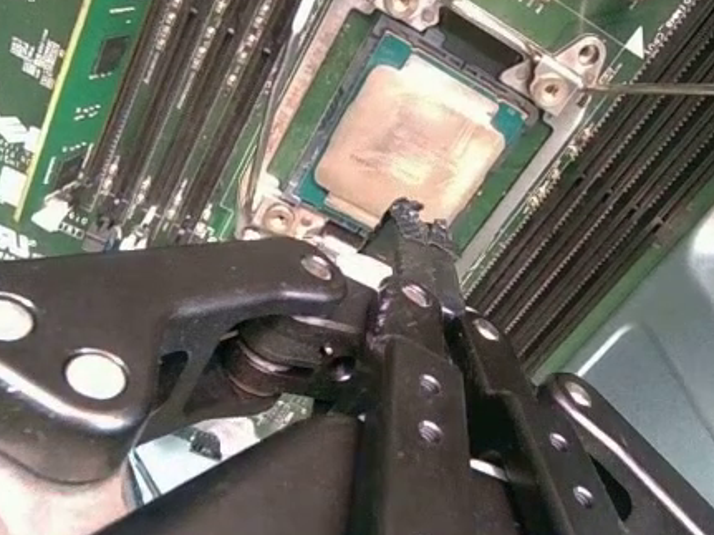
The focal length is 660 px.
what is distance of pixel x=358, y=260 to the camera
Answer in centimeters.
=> roughly 14.7 cm
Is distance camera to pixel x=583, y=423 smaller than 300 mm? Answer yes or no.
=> yes
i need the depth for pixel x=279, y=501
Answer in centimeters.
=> roughly 6.8 cm
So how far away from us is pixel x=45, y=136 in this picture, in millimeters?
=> roughly 154 mm
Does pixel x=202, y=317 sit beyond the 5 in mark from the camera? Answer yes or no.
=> no
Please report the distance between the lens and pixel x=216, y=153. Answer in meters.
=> roughly 0.190 m
